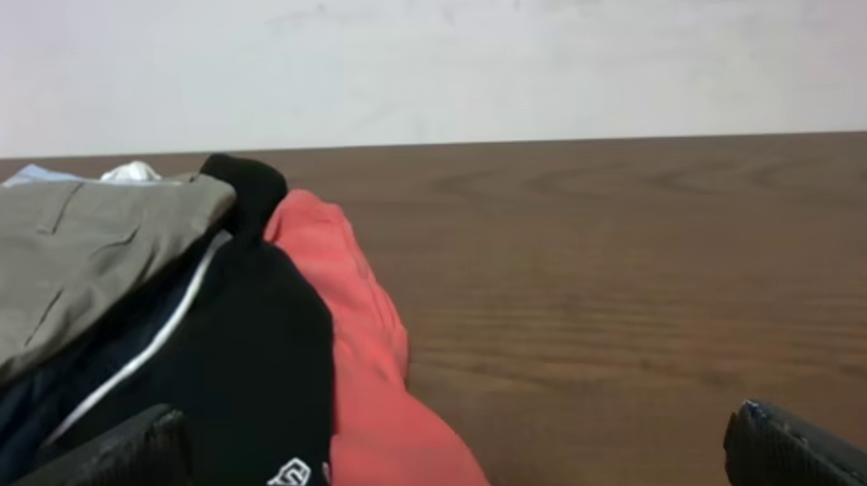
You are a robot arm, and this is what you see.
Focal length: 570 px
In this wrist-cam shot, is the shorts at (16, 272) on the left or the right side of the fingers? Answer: left
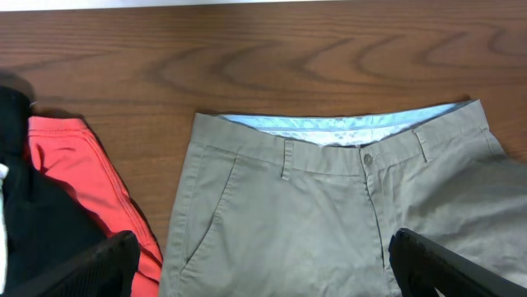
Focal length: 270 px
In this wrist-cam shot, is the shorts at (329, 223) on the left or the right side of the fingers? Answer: right
